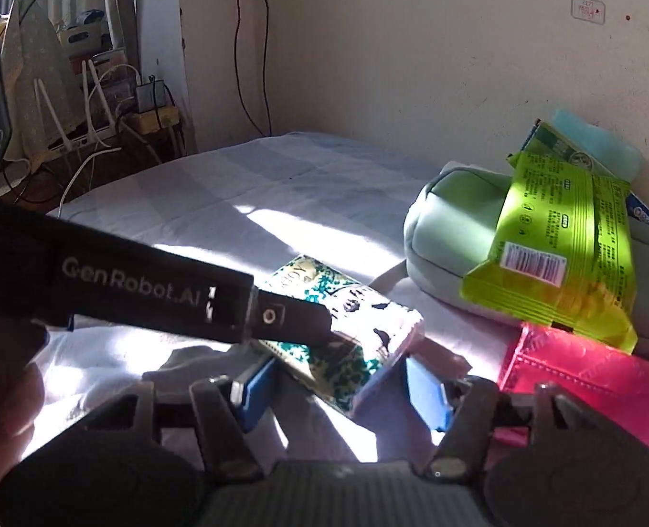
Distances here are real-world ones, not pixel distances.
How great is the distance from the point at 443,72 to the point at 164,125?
46.9 centimetres

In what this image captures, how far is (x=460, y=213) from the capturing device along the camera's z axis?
0.614ft

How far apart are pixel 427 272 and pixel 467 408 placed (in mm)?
122

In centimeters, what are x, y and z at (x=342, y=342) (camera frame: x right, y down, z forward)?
(0.6, 2.7, 11.9)

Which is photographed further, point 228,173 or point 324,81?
point 324,81

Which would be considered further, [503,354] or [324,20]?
[324,20]

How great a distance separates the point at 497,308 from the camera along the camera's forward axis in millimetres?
140

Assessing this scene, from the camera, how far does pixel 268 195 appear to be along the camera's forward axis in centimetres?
32.1

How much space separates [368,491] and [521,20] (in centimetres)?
37.1

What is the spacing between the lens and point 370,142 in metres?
0.466

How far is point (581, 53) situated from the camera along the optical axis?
0.209 metres

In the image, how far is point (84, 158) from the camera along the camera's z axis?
52.1 cm

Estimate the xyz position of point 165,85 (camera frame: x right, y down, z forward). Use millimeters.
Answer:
(-308, -343, 578)

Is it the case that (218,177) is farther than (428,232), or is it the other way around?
(218,177)

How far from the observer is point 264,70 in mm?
582

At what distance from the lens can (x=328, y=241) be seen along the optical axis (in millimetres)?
249

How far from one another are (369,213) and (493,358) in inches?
6.46

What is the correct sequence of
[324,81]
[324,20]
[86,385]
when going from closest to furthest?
[86,385] → [324,20] → [324,81]

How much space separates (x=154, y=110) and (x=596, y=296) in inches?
25.55

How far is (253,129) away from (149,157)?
0.678 ft

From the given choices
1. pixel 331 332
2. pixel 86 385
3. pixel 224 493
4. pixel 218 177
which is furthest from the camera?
pixel 218 177

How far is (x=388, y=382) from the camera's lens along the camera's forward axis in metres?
0.133

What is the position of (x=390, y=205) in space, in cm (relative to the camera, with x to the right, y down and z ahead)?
(5.6, -4.9, 29.6)
